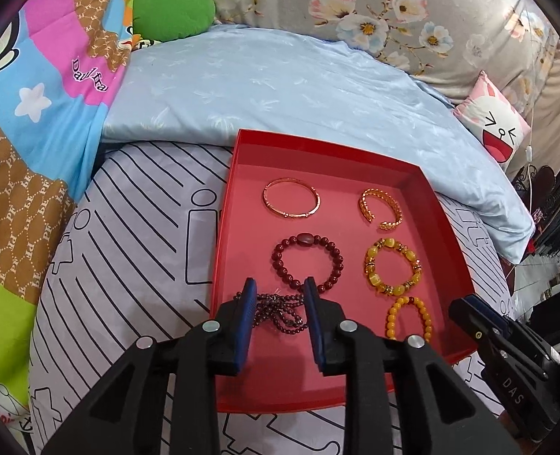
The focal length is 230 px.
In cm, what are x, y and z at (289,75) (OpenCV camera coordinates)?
(1.9, -30.1, 37.4)

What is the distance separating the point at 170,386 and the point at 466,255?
0.393m

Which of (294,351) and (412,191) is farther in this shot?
(412,191)

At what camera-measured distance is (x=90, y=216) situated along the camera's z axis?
0.176m

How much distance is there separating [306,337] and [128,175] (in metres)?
0.254

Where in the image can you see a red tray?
[230, 192]

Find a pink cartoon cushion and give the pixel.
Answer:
[499,122]

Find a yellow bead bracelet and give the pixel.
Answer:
(409, 318)

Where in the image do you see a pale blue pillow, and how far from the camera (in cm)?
(279, 86), 33.1 cm

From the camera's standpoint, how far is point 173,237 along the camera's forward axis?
189 mm

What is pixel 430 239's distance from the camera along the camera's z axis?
0.231 metres

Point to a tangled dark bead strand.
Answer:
(279,311)

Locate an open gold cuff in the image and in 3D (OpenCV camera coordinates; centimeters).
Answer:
(382, 208), at (12.7, -2.3, 26.0)

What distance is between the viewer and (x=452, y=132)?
0.501 meters

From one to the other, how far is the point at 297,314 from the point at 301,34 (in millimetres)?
1010

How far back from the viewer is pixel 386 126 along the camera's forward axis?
338mm

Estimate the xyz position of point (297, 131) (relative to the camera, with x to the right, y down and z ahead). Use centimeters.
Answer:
(2.2, -11.8, 26.0)

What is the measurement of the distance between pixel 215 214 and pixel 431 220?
0.822 feet

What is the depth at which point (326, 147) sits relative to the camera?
23.9cm

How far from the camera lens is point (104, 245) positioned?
166 millimetres

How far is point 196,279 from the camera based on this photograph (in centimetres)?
17.3

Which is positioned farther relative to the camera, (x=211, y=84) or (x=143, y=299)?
(x=211, y=84)

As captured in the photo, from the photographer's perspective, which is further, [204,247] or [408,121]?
[408,121]
